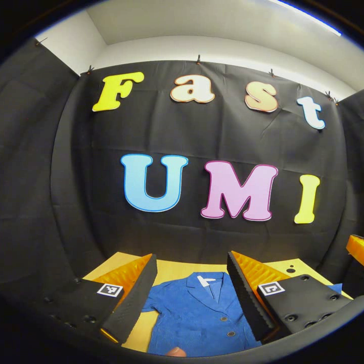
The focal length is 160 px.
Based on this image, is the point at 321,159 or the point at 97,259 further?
the point at 97,259

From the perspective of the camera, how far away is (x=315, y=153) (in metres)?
0.703

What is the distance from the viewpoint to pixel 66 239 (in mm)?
749

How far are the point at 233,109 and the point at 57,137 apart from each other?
1027 mm

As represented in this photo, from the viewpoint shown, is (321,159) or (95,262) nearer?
(321,159)

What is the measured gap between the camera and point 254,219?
735 millimetres

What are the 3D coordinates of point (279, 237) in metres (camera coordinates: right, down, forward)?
(0.524, 0.341, 0.711)

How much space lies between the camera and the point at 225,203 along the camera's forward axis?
752 millimetres

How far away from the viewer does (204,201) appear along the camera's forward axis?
76.8cm

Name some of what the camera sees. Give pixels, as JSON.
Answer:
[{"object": "blue garment", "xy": [195, 316]}]

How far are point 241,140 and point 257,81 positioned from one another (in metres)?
0.528

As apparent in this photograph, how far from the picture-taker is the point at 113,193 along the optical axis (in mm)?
808

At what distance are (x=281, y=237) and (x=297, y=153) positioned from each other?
525 millimetres

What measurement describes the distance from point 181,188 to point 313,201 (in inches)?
29.95

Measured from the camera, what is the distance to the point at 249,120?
29.13 inches

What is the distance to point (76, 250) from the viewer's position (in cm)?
78.7

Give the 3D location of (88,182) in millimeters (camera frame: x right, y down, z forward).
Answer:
(-538, -2, 816)
